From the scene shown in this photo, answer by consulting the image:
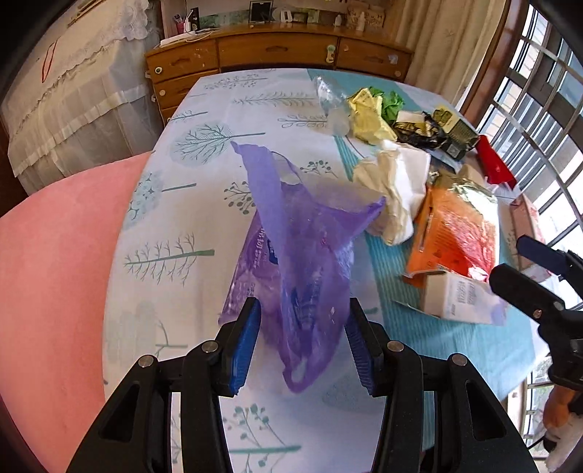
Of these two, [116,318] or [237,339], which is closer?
[237,339]

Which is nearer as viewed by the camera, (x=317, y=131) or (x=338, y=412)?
(x=338, y=412)

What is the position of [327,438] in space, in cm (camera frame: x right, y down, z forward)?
(2.1, 14.3, 12.3)

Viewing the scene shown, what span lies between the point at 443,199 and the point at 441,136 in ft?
0.440

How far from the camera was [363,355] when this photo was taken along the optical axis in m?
0.082

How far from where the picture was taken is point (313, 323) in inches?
4.24

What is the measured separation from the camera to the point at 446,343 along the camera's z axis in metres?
0.160

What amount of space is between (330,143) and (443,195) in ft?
0.504

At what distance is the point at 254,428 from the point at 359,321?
0.391 feet

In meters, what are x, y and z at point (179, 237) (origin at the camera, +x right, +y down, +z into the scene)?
(-0.113, -0.012, 0.192)

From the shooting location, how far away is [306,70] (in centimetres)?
40.6

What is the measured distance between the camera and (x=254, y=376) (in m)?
0.144

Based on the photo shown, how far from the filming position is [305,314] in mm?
108

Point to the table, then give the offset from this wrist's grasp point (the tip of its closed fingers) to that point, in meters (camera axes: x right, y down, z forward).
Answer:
[204, 120], offset (-0.147, -0.235, 0.154)

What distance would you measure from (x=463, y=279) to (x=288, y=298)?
0.476 feet

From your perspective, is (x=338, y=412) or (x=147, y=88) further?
(x=147, y=88)

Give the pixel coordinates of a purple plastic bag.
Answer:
(298, 250)

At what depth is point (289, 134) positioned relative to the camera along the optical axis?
26.8 cm

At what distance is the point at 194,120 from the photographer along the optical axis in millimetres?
286
